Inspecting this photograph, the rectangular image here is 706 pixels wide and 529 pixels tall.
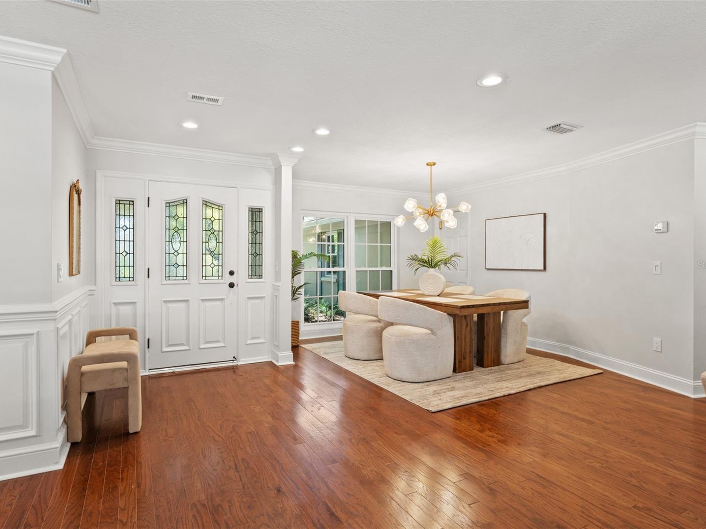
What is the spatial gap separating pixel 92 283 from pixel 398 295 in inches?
134

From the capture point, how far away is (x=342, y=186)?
6627mm

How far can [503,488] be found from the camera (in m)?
2.24

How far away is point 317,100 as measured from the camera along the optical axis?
313 cm

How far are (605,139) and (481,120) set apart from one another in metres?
1.53

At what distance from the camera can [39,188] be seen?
241 cm

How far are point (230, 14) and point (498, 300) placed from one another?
12.2ft

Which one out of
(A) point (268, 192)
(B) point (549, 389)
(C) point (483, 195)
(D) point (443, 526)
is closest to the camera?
(D) point (443, 526)

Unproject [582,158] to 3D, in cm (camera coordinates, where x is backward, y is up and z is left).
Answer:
(-491, 126, -271)

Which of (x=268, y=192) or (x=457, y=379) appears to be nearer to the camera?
(x=457, y=379)

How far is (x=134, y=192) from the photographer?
429 cm

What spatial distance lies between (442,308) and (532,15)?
2815 millimetres

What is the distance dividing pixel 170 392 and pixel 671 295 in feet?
16.1

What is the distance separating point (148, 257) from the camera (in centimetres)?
436

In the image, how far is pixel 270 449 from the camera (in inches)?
105

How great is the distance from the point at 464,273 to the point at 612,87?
4216 millimetres

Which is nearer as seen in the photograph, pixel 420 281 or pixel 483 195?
pixel 420 281

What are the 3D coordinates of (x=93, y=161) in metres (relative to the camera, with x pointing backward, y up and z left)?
(-4.10, 1.05, 2.64)

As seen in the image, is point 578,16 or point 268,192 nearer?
point 578,16

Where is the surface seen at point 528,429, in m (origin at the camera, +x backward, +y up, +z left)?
(-3.04, -1.21, -1.29)

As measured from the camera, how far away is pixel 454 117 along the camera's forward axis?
11.5 feet

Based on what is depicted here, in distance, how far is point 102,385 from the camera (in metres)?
2.75

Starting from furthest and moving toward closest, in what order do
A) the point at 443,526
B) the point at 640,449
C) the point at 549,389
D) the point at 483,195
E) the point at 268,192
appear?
the point at 483,195 → the point at 268,192 → the point at 549,389 → the point at 640,449 → the point at 443,526
